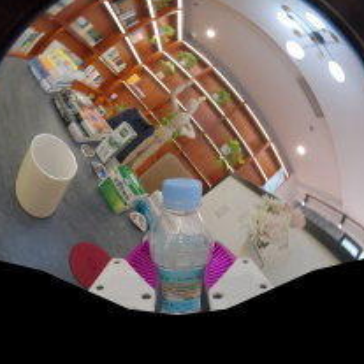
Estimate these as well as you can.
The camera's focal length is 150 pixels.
<question>In this picture, how far from the camera is the point at 237,102? Use feet. Round it. Tell me briefly.</question>
<answer>7 feet, roughly.</answer>
<question>What's the camera depth reading for the point at 294,191? Use feet. Round it. Tell me briefly.</question>
<answer>It's roughly 8 feet from the lens.</answer>
<question>What's the depth of the point at 169,113 in this frame? Use feet. Round it. Tell me briefly.</question>
<answer>About 7 feet.</answer>
